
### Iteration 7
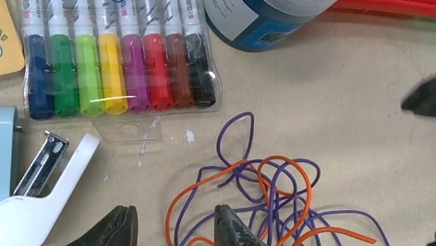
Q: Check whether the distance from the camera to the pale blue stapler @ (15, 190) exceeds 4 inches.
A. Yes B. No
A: A
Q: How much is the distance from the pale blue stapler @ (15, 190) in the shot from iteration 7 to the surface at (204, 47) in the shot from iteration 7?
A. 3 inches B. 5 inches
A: B
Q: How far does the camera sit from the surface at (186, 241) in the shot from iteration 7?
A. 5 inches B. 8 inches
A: B

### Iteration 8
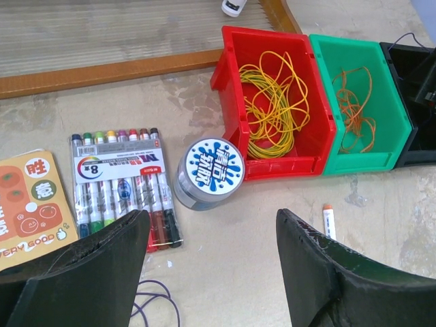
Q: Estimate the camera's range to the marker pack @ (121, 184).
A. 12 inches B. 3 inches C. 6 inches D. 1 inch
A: A
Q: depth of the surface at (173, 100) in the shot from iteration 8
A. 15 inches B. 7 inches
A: A
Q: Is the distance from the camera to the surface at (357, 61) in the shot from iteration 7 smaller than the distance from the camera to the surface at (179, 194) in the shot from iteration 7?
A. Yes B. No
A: B
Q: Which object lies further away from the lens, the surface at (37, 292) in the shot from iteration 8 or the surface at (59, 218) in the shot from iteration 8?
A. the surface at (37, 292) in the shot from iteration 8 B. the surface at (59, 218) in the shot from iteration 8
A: B
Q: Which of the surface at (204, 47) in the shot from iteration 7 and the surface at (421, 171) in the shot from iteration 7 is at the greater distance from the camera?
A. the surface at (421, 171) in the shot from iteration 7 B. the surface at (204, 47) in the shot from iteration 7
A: A
